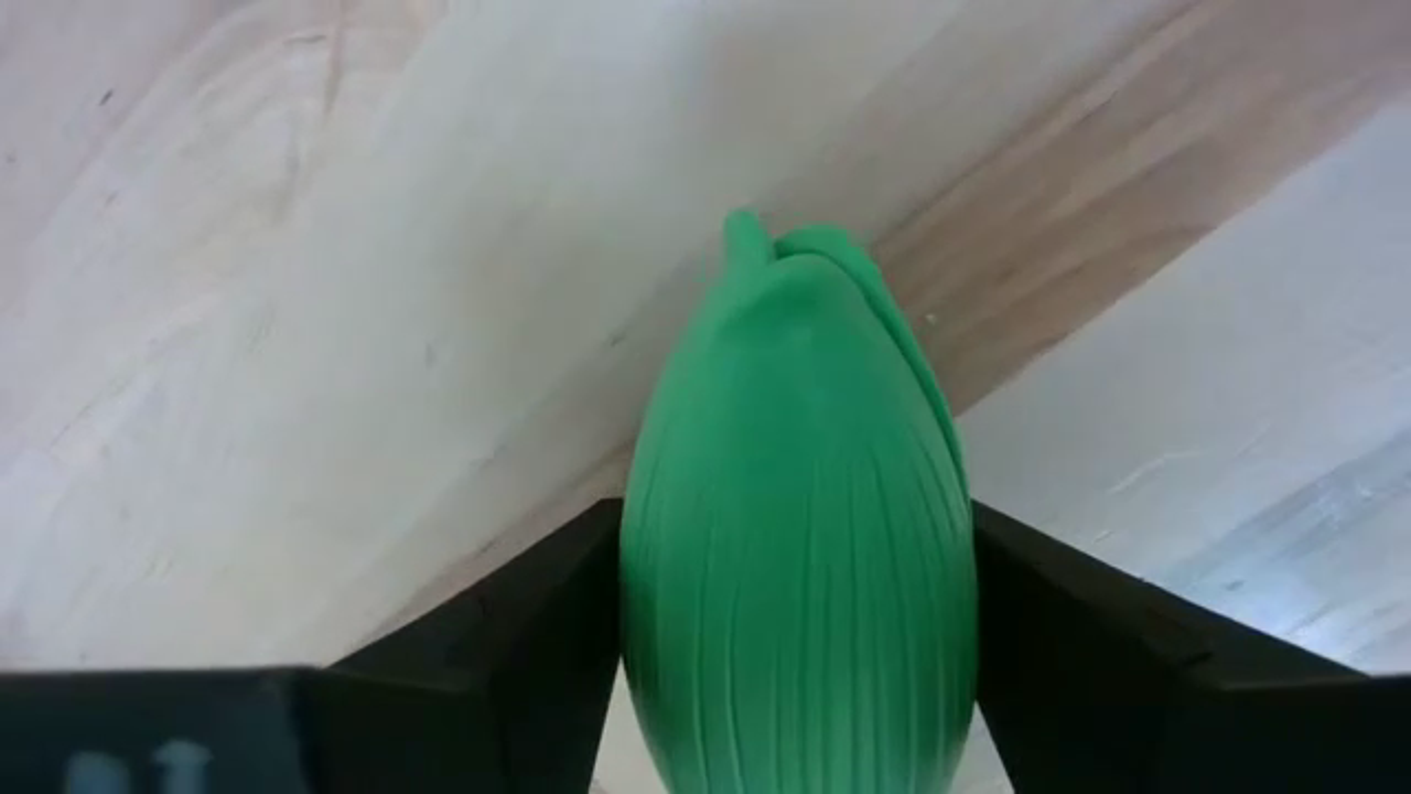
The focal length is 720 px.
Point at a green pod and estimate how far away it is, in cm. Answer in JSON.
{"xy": [801, 561], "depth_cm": 7.4}
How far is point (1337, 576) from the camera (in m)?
0.114
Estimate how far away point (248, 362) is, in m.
0.111
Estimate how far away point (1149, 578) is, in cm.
11.6
